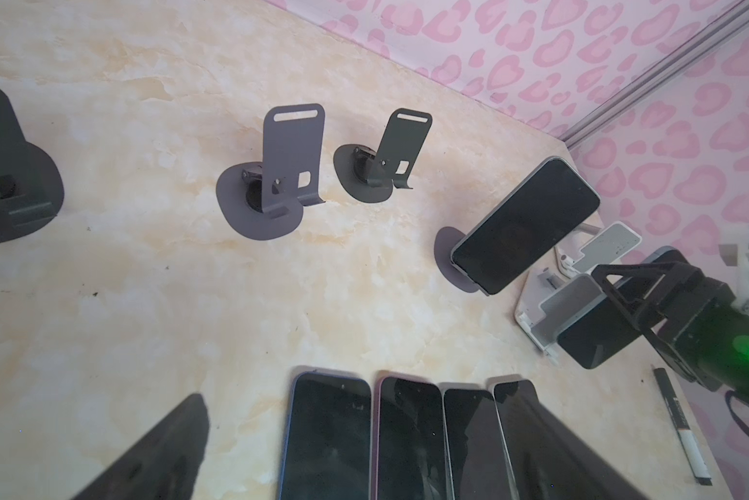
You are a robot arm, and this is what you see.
The side offset from the fingertips to the phone at x=583, y=339 works out to 25.2 centimetres right.
